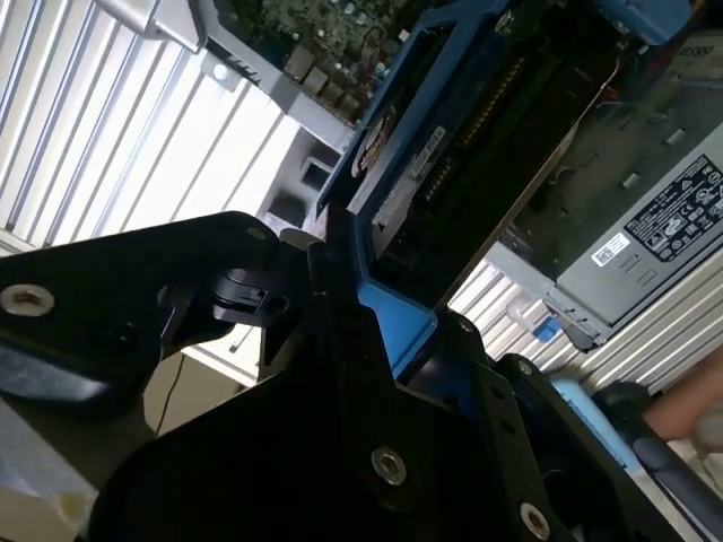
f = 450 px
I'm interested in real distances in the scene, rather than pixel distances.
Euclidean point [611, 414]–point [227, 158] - 0.579 m
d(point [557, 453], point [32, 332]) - 0.101 m
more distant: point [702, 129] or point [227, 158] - Point [227, 158]
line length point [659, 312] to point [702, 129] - 0.323 m
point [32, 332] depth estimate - 0.062 m
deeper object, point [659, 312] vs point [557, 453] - Point [659, 312]
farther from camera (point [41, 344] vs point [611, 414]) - Point [611, 414]
